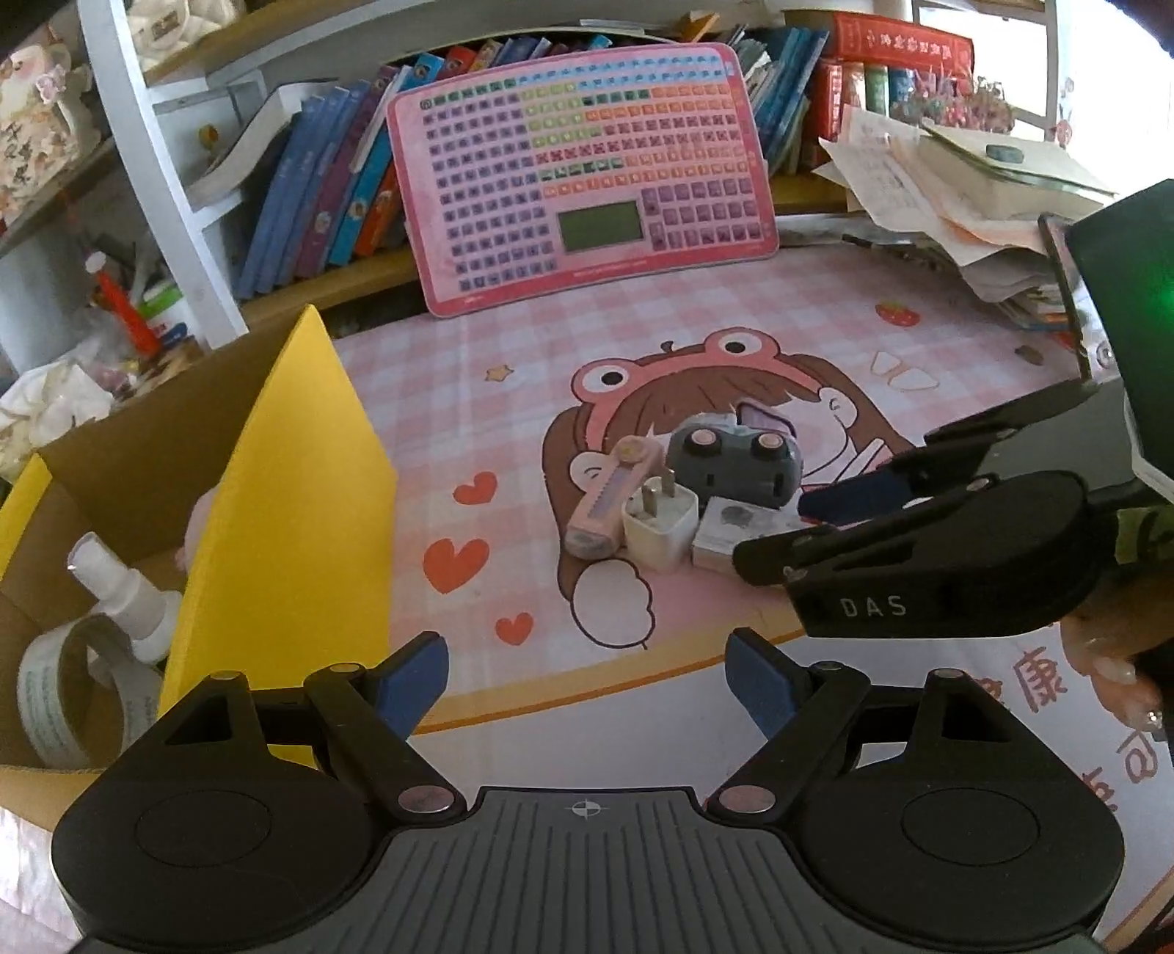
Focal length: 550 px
(1) Could you figure out which of the pink utility knife and the yellow cardboard box is farther away?
Solution: I think the pink utility knife.
(2) Could you figure out which of the desk mat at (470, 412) and the white spray bottle is farther away?
Solution: I think the desk mat.
(3) Could you figure out which of the pink keyboard toy and the grey toy car is farther away?
Solution: I think the pink keyboard toy.
(4) For a two-finger grasp, how wide is the white charger plug, in metres? No need to be exact.
Solution: 0.04 meters, roughly.
(5) I'm wondering how far the grey toy car at (734, 463) is from the pink keyboard toy at (588, 169). Give it in metres. No need to be exact.
Solution: I'd say 0.32 meters.
